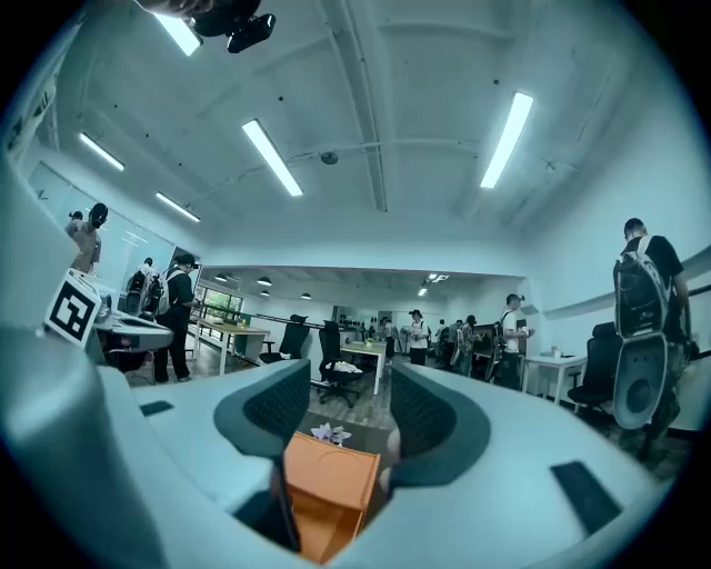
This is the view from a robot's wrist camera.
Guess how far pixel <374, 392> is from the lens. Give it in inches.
97.8in.
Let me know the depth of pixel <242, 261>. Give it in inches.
149.3in.
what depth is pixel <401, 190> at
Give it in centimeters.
276.5cm.
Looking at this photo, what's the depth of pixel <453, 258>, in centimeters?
269.6cm.
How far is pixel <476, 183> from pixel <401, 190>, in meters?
1.300m.
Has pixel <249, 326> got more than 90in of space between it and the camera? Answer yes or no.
Yes.
